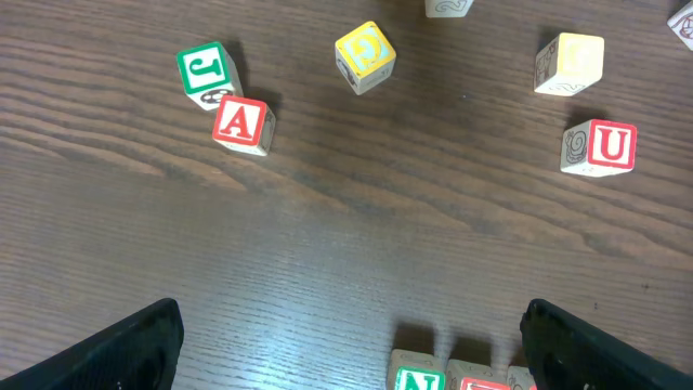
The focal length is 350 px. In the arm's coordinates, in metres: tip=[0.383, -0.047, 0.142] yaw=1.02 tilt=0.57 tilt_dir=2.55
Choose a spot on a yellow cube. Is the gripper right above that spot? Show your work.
Yellow cube: at (569, 70)
Where the gripper would land: (342, 267)
Offset right in the image ≈ 0.145 m
Offset up in the image ≈ 0.130 m
Image right, in the arm's axes = (cos(yaw), sin(yaw)) = (cos(1.02), sin(1.02)) = (0.523, 0.852)
Image up, in the arm's axes = (-sin(yaw), cos(yaw)) = (-0.852, 0.523)
Move = offset right * image right + offset up * image up = 0.145 * (0.523, 0.852) + 0.130 * (-0.852, 0.523) = (-0.035, 0.192) m
Target = tip + move = (0.383, -0.047) + (-0.035, 0.192) = (0.348, 0.145) m
Length of the move = sqrt((-0.035)^2 + 0.192^2) = 0.195 m
Lined up (within 0.02 m)? 0.195 >= 0.02, so no
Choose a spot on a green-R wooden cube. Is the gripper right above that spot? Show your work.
Green-R wooden cube: at (415, 369)
Where the gripper would land: (342, 267)
Offset right in the image ≈ 0.045 m
Offset up in the image ≈ -0.058 m
Image right, in the arm's axes = (cos(yaw), sin(yaw)) = (cos(1.02), sin(1.02)) = (0.523, 0.852)
Image up, in the arm's axes = (-sin(yaw), cos(yaw)) = (-0.852, 0.523)
Move = offset right * image right + offset up * image up = 0.045 * (0.523, 0.852) + (-0.058) * (-0.852, 0.523) = (0.073, 0.008) m
Target = tip + move = (0.383, -0.047) + (0.073, 0.008) = (0.456, -0.039) m
Length of the move = sqrt(0.073^2 + 0.008^2) = 0.073 m
Lined up (within 0.02 m)? 0.073 >= 0.02, so no
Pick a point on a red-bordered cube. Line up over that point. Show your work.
Red-bordered cube: at (244, 125)
Where the gripper would land: (342, 267)
Offset right in the image ≈ -0.063 m
Offset up in the image ≈ 0.091 m
Image right, in the arm's axes = (cos(yaw), sin(yaw)) = (cos(1.02), sin(1.02)) = (0.523, 0.852)
Image up, in the arm's axes = (-sin(yaw), cos(yaw)) = (-0.852, 0.523)
Move = offset right * image right + offset up * image up = -0.063 * (0.523, 0.852) + 0.091 * (-0.852, 0.523) = (-0.110, -0.006) m
Target = tip + move = (0.383, -0.047) + (-0.110, -0.006) = (0.273, -0.053) m
Length of the move = sqrt((-0.110)^2 + (-0.006)^2) = 0.110 m
Lined up to begin with (within 0.02 m)? 0.110 >= 0.02, so no
